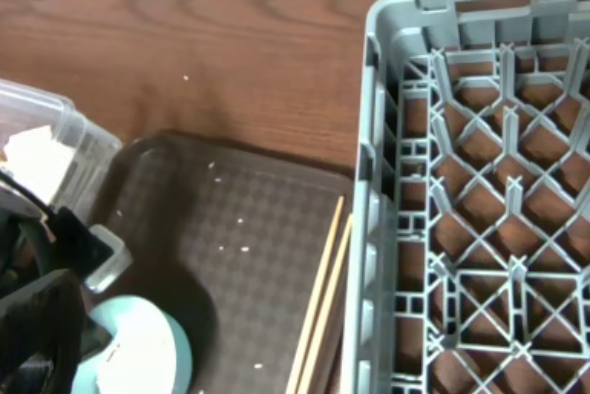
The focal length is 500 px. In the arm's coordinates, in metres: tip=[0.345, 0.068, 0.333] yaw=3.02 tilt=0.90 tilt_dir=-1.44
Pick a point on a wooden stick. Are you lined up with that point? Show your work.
Wooden stick: at (333, 232)
Spot straight below the gripper: (469, 348)
Gap right in the picture ≈ -0.113 m
Gap up in the picture ≈ 0.097 m
Picture right, in the arm's axes = (cos(yaw), sin(yaw)) = (cos(3.02), sin(3.02)) = (-0.993, 0.121)
Picture up, in the arm's axes = (-sin(yaw), cos(yaw)) = (-0.121, -0.993)
Move = gap right · picture right + gap up · picture up = -0.113 · (-0.993, 0.121) + 0.097 · (-0.121, -0.993) = (0.100, -0.110) m
New position = tip + move = (0.345, 0.068) + (0.100, -0.110) = (0.445, -0.042) m
Length of the move = √(0.100² + (-0.110)²) = 0.149 m
Lined up (within 0.02 m)? 0.149 ≥ 0.02, so no
